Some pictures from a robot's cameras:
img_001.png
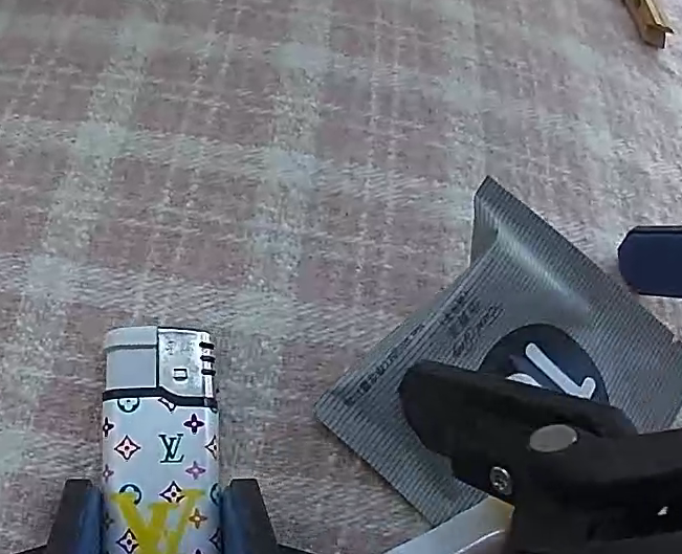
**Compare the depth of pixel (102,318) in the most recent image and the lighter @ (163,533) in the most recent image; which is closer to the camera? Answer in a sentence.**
Looking at pixel (102,318) in the most recent image and the lighter @ (163,533) in the most recent image, what sits nearer the lens is the lighter @ (163,533) in the most recent image.

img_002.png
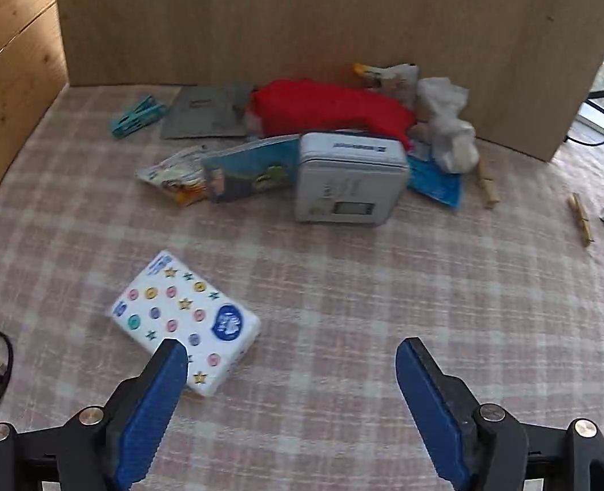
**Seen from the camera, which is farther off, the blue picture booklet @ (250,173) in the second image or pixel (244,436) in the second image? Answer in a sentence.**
Of the blue picture booklet @ (250,173) in the second image and pixel (244,436) in the second image, the one farther from the camera is the blue picture booklet @ (250,173) in the second image.

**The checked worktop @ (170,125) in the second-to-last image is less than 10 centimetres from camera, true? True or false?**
false

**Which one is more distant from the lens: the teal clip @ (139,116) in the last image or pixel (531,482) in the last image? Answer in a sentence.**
Between the teal clip @ (139,116) in the last image and pixel (531,482) in the last image, the greater distance from the camera belongs to the teal clip @ (139,116) in the last image.

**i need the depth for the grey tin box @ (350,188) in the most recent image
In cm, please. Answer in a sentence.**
Along the camera's viewing axis, the grey tin box @ (350,188) in the most recent image is 21.0 centimetres out.

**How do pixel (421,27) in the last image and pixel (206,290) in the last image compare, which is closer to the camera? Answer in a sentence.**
Comparing pixel (421,27) in the last image with pixel (206,290) in the last image, the nearer to the camera is pixel (206,290) in the last image.

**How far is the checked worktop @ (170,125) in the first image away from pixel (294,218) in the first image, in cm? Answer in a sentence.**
The checked worktop @ (170,125) in the first image and pixel (294,218) in the first image sit about 4.0 centimetres from each other.

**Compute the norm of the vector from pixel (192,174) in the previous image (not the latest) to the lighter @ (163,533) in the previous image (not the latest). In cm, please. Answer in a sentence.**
The actual distance between pixel (192,174) in the previous image (not the latest) and the lighter @ (163,533) in the previous image (not the latest) is close to 8.5 centimetres.

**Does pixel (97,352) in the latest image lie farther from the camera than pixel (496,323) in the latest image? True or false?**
false

